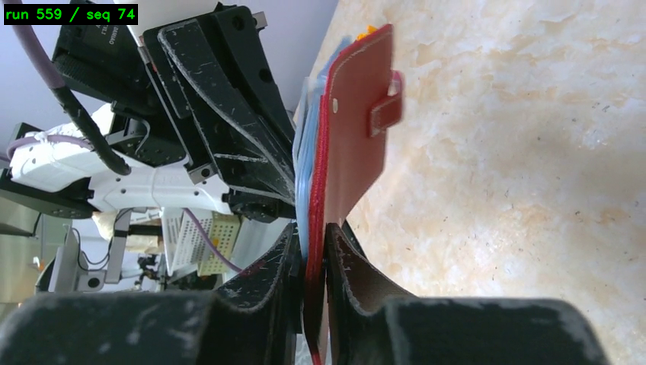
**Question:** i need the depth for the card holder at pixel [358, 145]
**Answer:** 17.9cm

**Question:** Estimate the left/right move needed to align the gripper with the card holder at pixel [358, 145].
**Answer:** 2.3cm to the right

